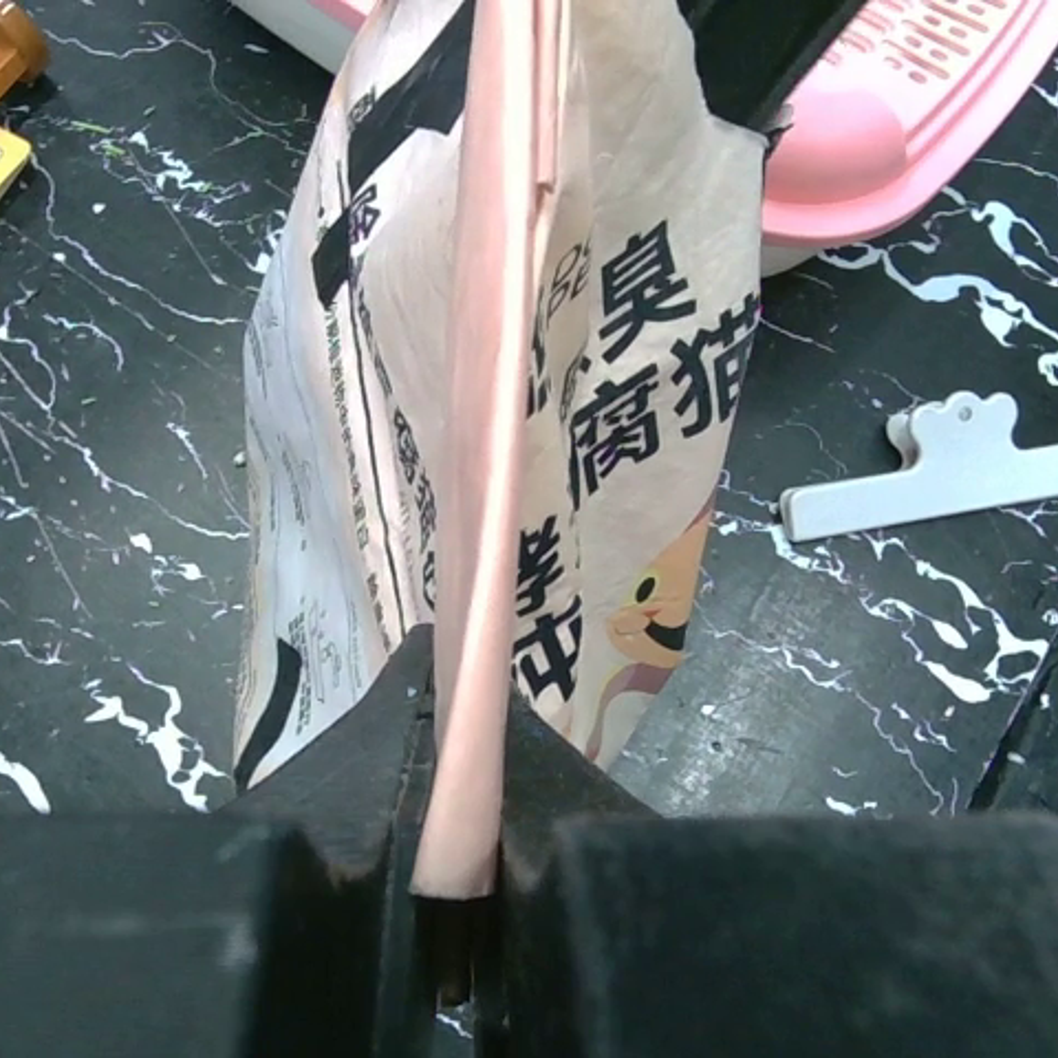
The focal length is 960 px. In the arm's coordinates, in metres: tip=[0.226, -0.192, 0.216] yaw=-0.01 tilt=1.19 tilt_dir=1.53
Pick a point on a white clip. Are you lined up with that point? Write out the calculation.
White clip: at (966, 472)
Where the gripper would land if lowered straight down: (450, 651)
Error right in the image ≈ 0.210 m
Error up in the image ≈ 0.108 m
Image right, in the arm's axes = (cos(yaw), sin(yaw)) = (cos(-0.01), sin(-0.01)) = (1.000, -0.010)
Image up, in the arm's axes = (-sin(yaw), cos(yaw)) = (0.010, 1.000)
Move = error right · image right + error up · image up = 0.210 · (1.000, -0.010) + 0.108 · (0.010, 1.000) = (0.211, 0.106) m
Goal = tip + move = (0.226, -0.192) + (0.211, 0.106) = (0.437, -0.086) m
Distance to move = √(0.211² + 0.106²) = 0.236 m
Lined up (within 0.02 m)? 0.236 ≥ 0.02, so no
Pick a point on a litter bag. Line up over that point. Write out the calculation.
Litter bag: at (635, 197)
Where the gripper would land if lowered straight down: (450, 651)
Error right in the image ≈ 0.032 m
Error up in the image ≈ 0.080 m
Image right, in the arm's axes = (cos(yaw), sin(yaw)) = (cos(-0.01), sin(-0.01)) = (1.000, -0.010)
Image up, in the arm's axes = (-sin(yaw), cos(yaw)) = (0.010, 1.000)
Move = error right · image right + error up · image up = 0.032 · (1.000, -0.010) + 0.080 · (0.010, 1.000) = (0.033, 0.080) m
Goal = tip + move = (0.226, -0.192) + (0.033, 0.080) = (0.259, -0.112) m
Distance to move = √(0.033² + 0.080²) = 0.087 m
Lined up to begin with (within 0.02 m)? 0.087 ≥ 0.02, so no
